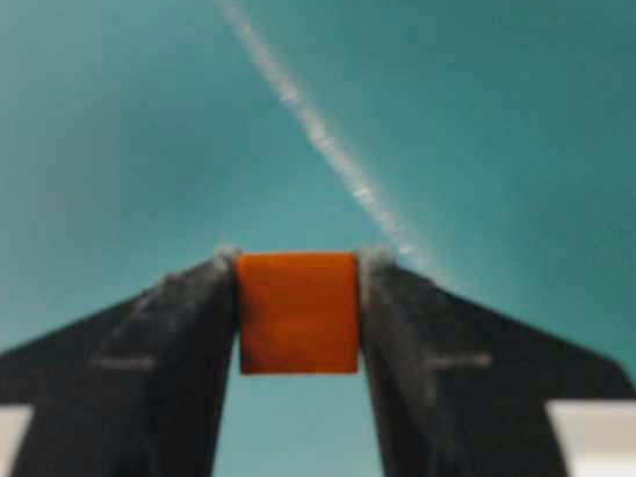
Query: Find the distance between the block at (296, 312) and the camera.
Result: 15.0 centimetres
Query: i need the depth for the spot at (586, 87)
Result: 30.2 centimetres
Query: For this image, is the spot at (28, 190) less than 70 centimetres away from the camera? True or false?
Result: true
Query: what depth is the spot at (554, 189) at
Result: 30.3 centimetres
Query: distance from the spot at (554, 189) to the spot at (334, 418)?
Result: 12.7 centimetres
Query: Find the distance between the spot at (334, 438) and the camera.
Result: 30.4 centimetres
